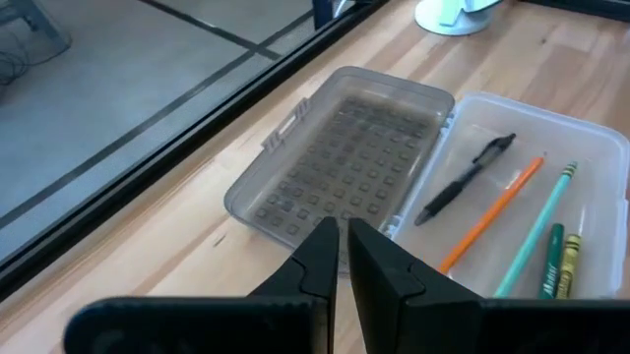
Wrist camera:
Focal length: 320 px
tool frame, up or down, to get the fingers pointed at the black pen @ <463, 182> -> Down.
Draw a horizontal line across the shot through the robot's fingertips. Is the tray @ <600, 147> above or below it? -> Above.
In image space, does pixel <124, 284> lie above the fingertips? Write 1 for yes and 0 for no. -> 0.
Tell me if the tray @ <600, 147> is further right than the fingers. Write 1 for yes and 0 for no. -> 1
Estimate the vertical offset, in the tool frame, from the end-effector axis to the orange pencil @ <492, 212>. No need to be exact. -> Down 57 mm.
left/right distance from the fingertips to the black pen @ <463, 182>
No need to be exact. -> Right 115 mm.
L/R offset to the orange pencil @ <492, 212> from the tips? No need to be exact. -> Right 132 mm.
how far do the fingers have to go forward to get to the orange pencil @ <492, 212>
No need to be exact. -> About 137 mm.
